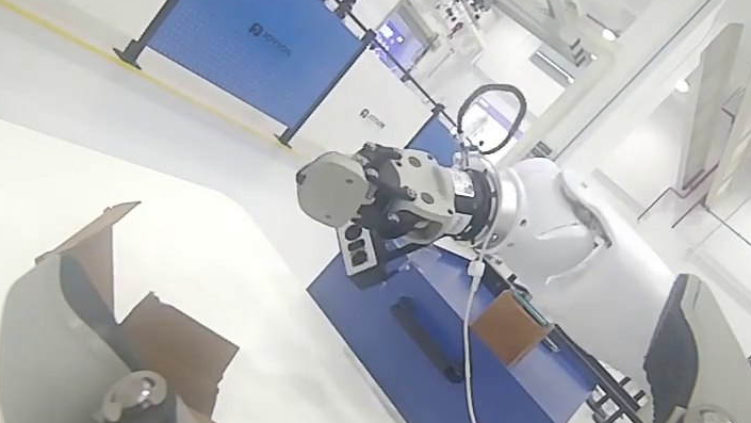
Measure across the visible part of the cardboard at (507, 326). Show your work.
Actual size ~ 8.9 cm
Opposite edges: (488, 307), (531, 350)
Apparent size = sqrt((531 - 488)**2 + (350 - 307)**2) = 61 px
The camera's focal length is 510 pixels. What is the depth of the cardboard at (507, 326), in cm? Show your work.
Distance = focal length * actual size / apparent size = 510 * 8.9 / 61 = 74.4 cm
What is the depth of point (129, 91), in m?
2.826
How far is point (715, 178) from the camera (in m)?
7.267
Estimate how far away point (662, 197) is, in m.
7.629
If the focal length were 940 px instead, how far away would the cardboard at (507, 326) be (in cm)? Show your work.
Distance = focal length * actual size / apparent size = 940 * 8.9 / 61 = 137.1 cm
